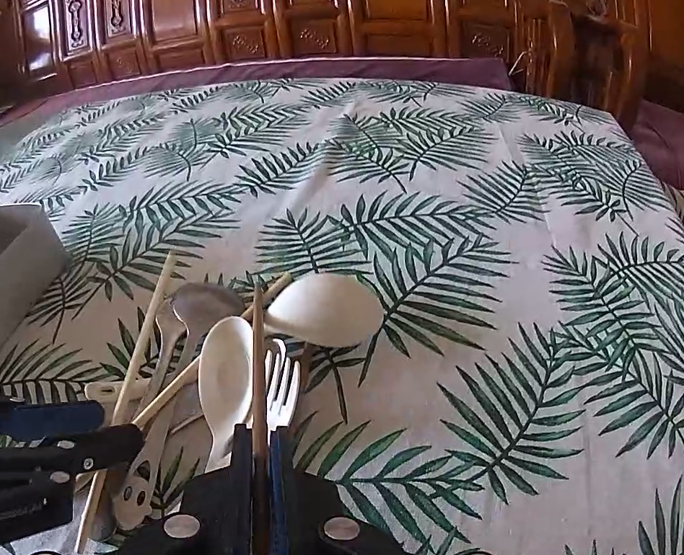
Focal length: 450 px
(1) Work out how far the point at x=599, y=211 is from the camera's viewpoint. A rough figure will do. Say it as you would aloud.
Solution: Three hundred thirty-seven millimetres
(2) I'd like the distance from the camera to the point at x=370, y=135. A rough figure will do. Say it as you would aloud.
Solution: Four hundred forty-seven millimetres
(3) Which of the point at x=213, y=179 and the point at x=186, y=424 is at the greater distance from the camera?
Solution: The point at x=213, y=179
(4) Compute the depth of the point at x=46, y=345 in camera coordinates. A rough figure will do. Say it as you would aloud.
Solution: Two hundred fifty-one millimetres
(5) Roughly how far is the point at x=213, y=179 from the point at x=186, y=424 in the actual scene? A rough figure will do. Say it as you would aloud.
Solution: Two hundred fifty-eight millimetres
(6) Tell me if the point at x=330, y=448 is farther away than the point at x=462, y=284. Yes or no?
Solution: No
(7) Find the real distance, not the image one, between the point at x=370, y=135 and the point at x=330, y=448. A rough figure will do. Say it as you would aloud.
Solution: Three hundred forty millimetres
